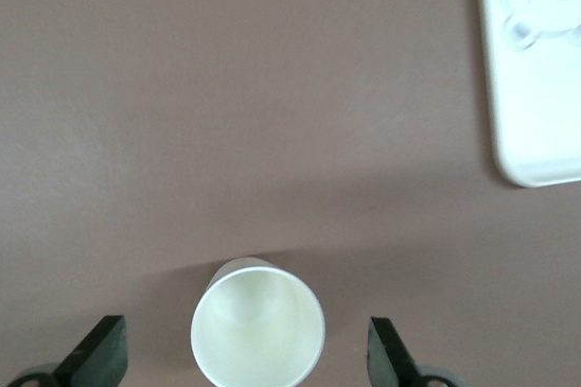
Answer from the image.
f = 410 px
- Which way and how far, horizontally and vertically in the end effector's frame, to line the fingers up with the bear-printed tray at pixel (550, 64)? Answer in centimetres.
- Right 25.0 centimetres, up 14.8 centimetres
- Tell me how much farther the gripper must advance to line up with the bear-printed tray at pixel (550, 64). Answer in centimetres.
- 20.1 centimetres
